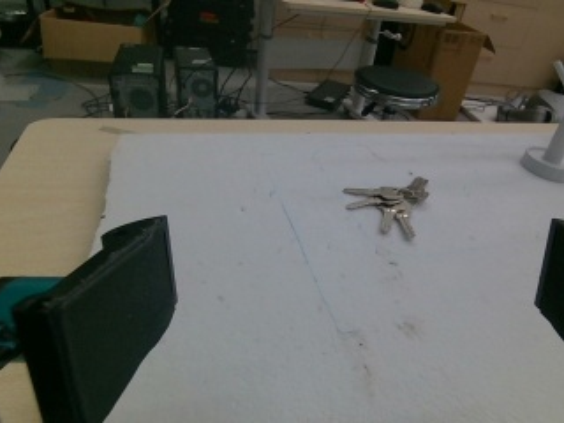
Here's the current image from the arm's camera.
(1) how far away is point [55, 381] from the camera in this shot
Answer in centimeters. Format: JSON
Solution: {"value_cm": 5.7}
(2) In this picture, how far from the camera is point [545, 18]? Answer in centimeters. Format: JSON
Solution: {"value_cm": 260.1}
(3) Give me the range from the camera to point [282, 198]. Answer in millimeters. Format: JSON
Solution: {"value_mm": 322}
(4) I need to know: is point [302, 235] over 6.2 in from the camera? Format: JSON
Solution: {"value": true}
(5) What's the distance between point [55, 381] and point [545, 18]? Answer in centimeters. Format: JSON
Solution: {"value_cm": 351.2}
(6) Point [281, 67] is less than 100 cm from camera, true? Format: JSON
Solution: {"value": false}
